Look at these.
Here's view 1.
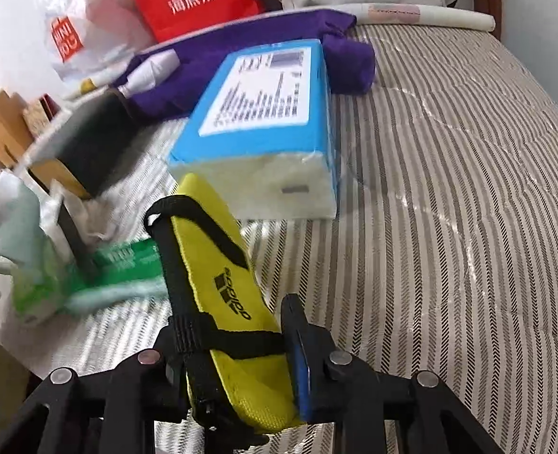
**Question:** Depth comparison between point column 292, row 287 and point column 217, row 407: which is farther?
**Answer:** point column 292, row 287

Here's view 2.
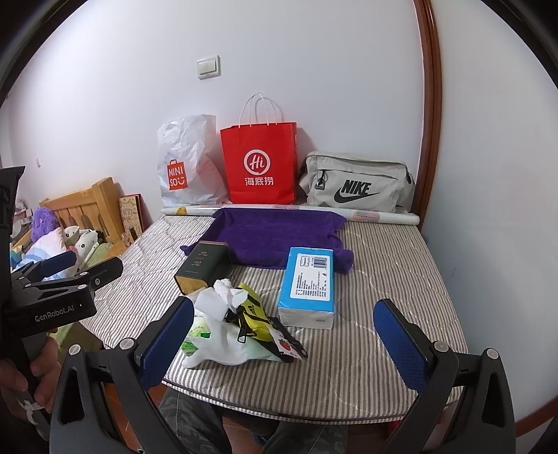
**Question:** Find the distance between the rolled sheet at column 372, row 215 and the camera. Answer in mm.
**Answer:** roughly 610 millimetres

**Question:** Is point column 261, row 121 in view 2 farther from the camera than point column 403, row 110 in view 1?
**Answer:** yep

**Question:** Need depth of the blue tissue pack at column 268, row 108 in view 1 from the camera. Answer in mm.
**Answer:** roughly 159 millimetres

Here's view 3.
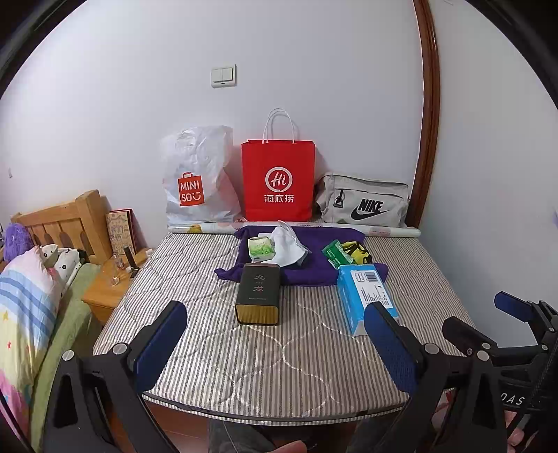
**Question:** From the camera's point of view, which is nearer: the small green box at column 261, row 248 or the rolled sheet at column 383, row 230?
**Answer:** the small green box

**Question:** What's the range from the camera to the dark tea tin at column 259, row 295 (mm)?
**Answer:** roughly 384 millimetres

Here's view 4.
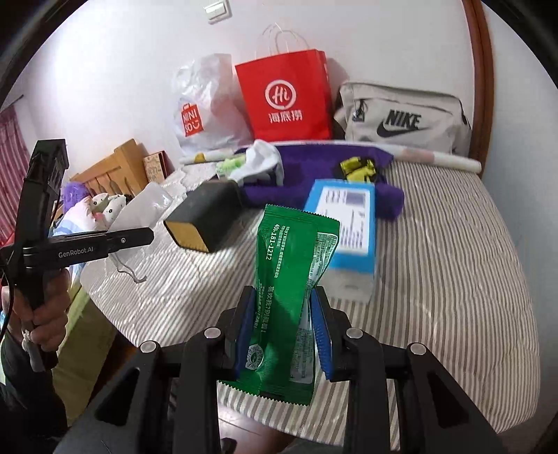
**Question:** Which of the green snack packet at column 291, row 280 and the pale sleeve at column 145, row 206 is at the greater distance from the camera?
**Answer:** the pale sleeve

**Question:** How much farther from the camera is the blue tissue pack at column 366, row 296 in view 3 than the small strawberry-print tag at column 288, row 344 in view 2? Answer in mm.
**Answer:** 90 millimetres

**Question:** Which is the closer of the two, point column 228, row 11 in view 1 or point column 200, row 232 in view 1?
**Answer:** point column 200, row 232 in view 1

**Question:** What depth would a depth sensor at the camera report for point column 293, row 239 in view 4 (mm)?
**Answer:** roughly 138 millimetres

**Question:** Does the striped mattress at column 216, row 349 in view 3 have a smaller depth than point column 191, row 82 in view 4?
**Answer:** yep

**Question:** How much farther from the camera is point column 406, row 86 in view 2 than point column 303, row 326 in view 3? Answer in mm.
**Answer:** 130 millimetres

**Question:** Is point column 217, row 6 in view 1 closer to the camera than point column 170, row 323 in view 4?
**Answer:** nope

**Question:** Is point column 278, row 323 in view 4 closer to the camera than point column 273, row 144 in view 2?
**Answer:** yep

